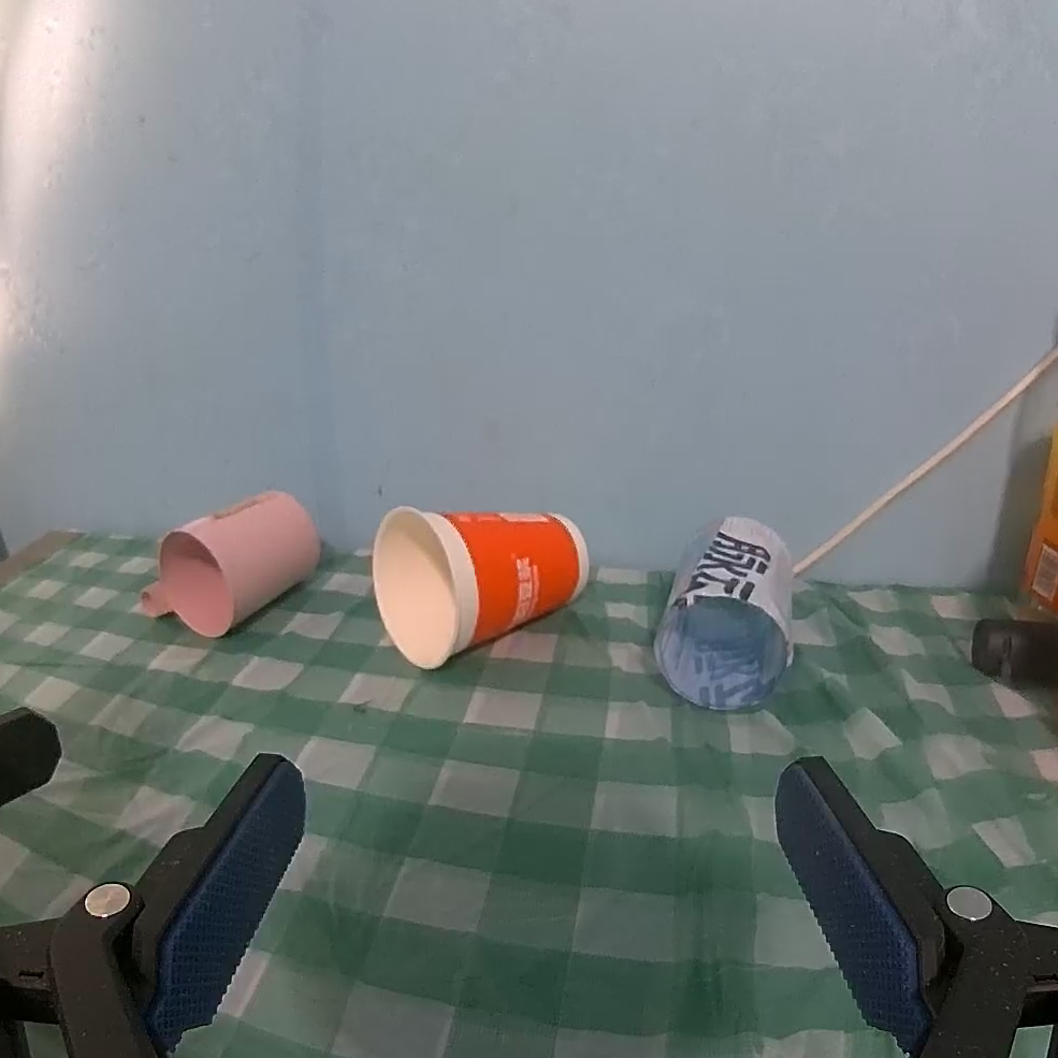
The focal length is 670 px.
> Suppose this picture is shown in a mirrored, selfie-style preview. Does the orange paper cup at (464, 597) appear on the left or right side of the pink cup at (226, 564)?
left
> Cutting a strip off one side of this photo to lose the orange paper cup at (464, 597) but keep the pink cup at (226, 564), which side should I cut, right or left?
right
